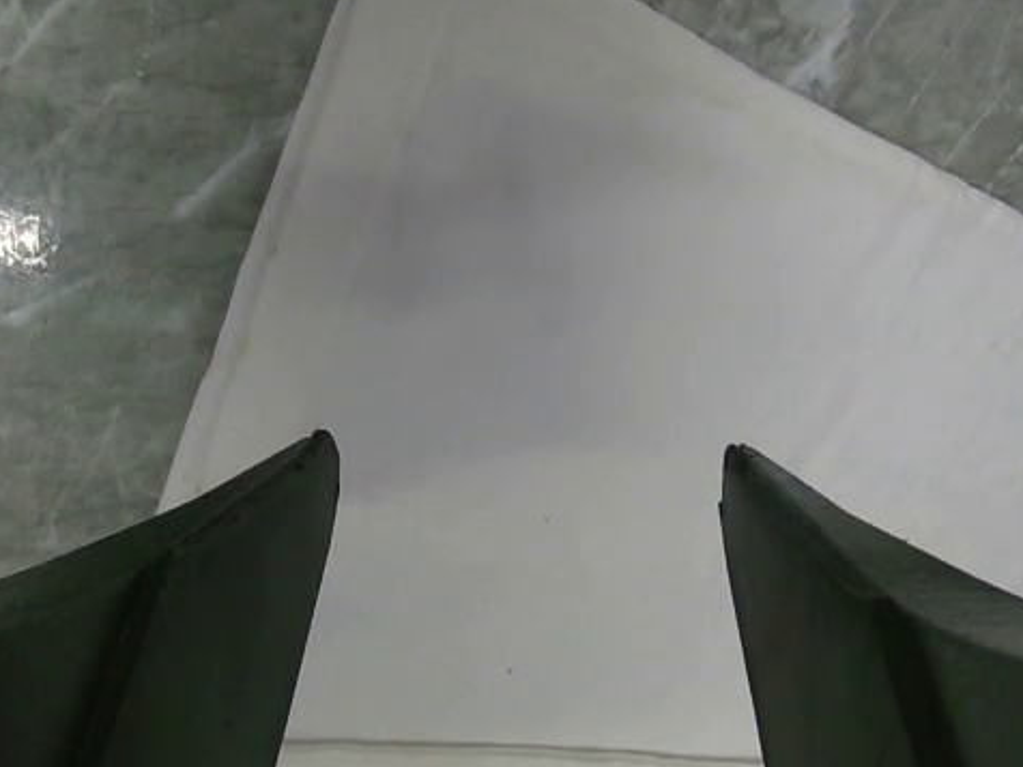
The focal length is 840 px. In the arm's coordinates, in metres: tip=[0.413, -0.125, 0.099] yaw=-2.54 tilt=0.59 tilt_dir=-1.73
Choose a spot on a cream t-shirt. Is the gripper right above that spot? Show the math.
Cream t-shirt: at (693, 312)
Going straight down, the gripper lands at: (402, 293)
Offset right in the picture ≈ 0.089 m
Offset up in the picture ≈ -0.020 m
Picture right, in the arm's axes = (cos(yaw), sin(yaw)) = (cos(-2.54), sin(-2.54)) = (-0.824, -0.566)
Picture up, in the arm's axes = (-sin(yaw), cos(yaw)) = (0.566, -0.824)
Move = offset right × picture right + offset up × picture up = 0.089 × (-0.824, -0.566) + (-0.020) × (0.566, -0.824) = (-0.085, -0.034) m
New position = tip + move = (0.413, -0.125) + (-0.085, -0.034) = (0.328, -0.159) m
Distance to move = √((-0.085)² + (-0.034)²) = 0.092 m
Lined up (within 0.02 m)? 0.092 ≥ 0.02, so no
